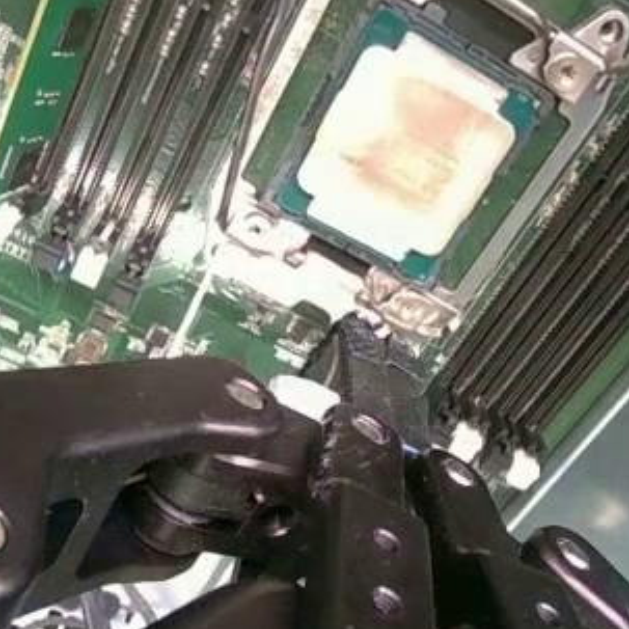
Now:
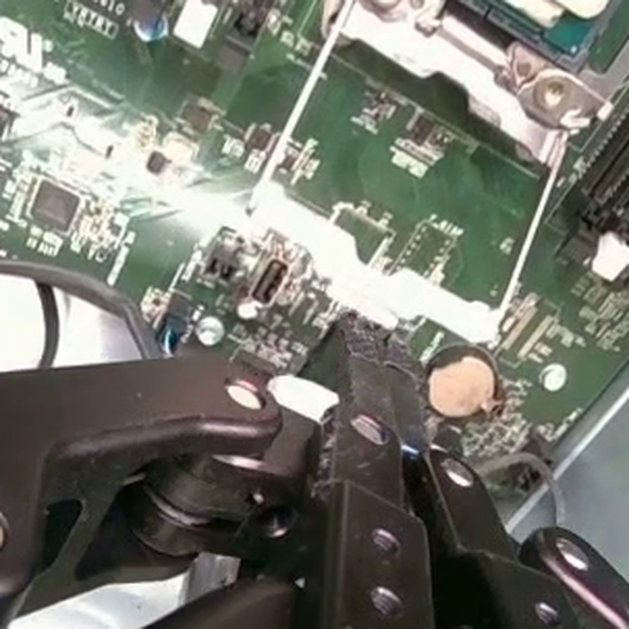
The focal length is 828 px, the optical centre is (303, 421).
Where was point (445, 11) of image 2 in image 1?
[308, 247]
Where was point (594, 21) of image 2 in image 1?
[438, 256]
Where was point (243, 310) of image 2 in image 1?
hidden
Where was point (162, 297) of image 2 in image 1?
hidden
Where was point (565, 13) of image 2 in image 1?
[412, 251]
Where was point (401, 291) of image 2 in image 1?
hidden
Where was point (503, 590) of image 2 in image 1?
on the gripper
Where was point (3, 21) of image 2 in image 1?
out of view
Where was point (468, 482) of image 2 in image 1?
on the gripper
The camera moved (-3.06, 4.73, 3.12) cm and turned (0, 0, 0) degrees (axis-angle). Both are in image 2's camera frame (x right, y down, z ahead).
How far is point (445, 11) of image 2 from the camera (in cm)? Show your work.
In image 1: (308, 247)
Lens distortion: small
With the camera's turn undone = (308, 247) rotated by (0, 0, 0) degrees = (308, 247)
Disparity in y = 247 - 11 = 236 px
Pixels from centre = 247 - 421 = -174 px
Depth = (focal length * move down - pixels from centre * move ahead) / disparity = (828 * 4.73 - (-174) * 3.12) / 236 = (3916.44 - (-542.88)) / 236 = 4459.32 / 236 = 18.9 cm
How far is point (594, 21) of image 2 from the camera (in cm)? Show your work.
In image 1: (438, 256)
Lens distortion: small
With the camera's turn undone = (438, 256) rotated by (0, 0, 0) degrees = (438, 256)
Disparity in y = 256 - 21 = 235 px
Pixels from centre = 256 - 421 = -165 px
Depth = (focal length * move down - pixels from centre * move ahead) / disparity = (828 * 4.73 - (-165) * 3.12) / 235 = (3916.44 - (-514.8)) / 235 = 4431.24 / 235 = 18.9 cm
